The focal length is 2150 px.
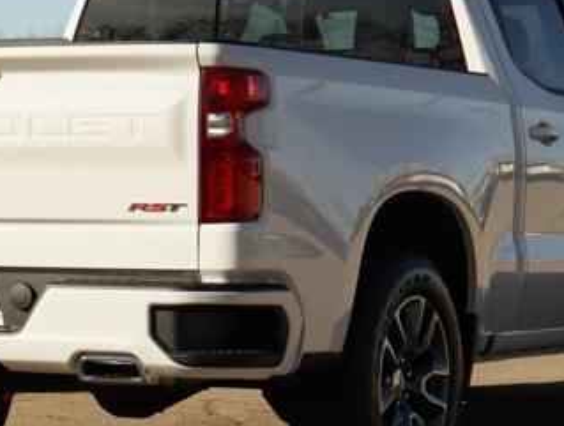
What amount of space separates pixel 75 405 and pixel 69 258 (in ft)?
11.9

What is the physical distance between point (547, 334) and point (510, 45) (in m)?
1.16

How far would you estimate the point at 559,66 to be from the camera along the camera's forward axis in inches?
348

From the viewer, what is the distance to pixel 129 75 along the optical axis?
6.61 meters

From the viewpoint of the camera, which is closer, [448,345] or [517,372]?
[448,345]

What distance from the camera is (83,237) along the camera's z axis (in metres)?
6.68

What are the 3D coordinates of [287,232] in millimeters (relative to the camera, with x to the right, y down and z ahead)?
(16, 60, 6651)

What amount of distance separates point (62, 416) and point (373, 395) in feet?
10.0

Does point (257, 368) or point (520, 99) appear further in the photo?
point (520, 99)

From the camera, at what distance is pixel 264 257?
656 cm

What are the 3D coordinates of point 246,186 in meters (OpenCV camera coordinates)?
(-0.11, -0.08, 6.53)

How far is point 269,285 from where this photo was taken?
6.60 metres

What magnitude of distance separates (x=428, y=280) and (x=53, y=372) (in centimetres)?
142

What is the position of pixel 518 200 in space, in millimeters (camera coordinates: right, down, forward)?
(894, -47, 8147)

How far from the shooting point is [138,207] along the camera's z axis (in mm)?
6612

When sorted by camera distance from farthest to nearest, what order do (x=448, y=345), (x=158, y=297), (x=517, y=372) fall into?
(x=517, y=372) → (x=448, y=345) → (x=158, y=297)

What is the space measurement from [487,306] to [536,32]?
1.34 meters

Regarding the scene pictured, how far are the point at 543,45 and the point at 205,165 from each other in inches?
104

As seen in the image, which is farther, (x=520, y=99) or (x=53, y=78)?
(x=520, y=99)

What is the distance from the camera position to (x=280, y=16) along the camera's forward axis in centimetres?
861

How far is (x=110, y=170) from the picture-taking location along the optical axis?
6656 millimetres

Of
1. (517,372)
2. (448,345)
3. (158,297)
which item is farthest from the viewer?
(517,372)

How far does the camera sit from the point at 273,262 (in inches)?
260
